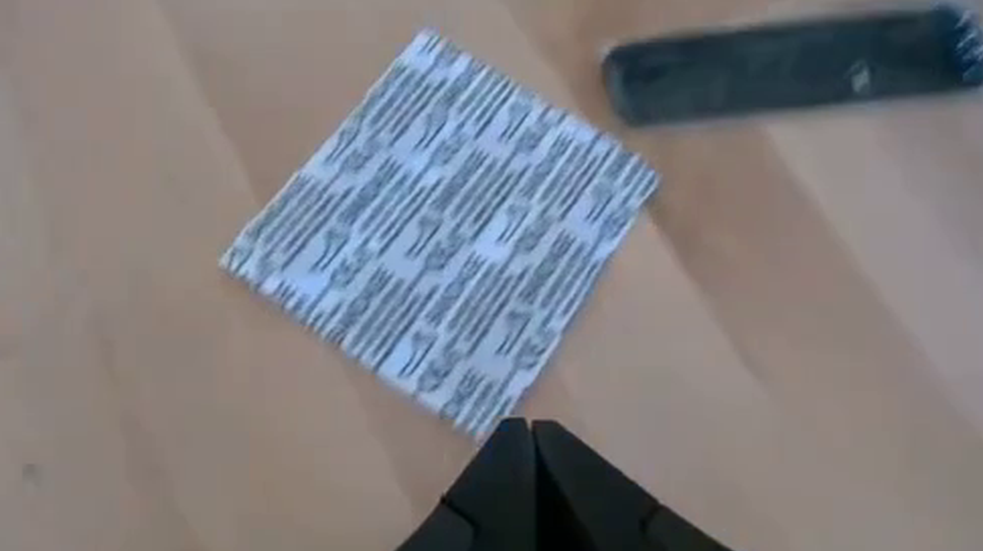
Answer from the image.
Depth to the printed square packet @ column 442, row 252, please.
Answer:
17.2 cm from the camera.
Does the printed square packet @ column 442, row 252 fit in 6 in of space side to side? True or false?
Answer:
True
